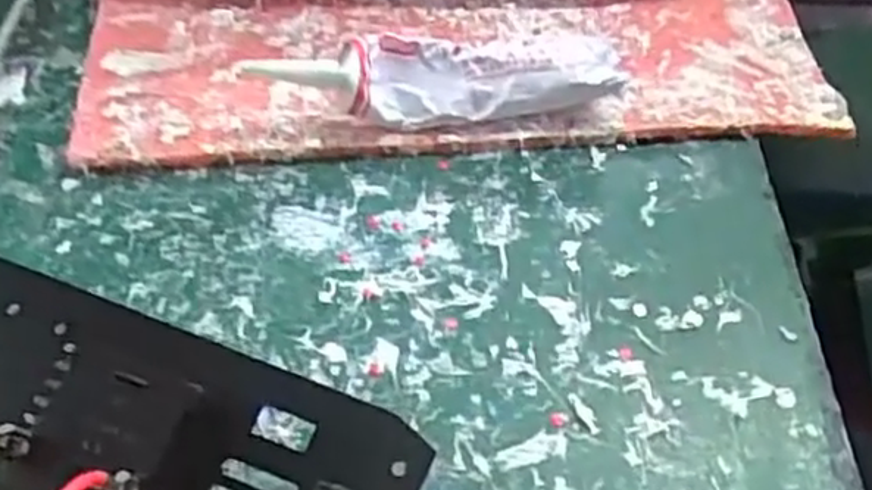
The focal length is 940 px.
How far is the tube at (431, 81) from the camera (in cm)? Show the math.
Opposite edges: (241, 71), (626, 73)
Real span ≈ 13.3 cm
Span in the image = sqrt((626 - 241)^2 + (73 - 71)^2) = 385 px
Depth = focal length * real span / span in the image = 940 * 13.3 / 385 = 32.5 cm
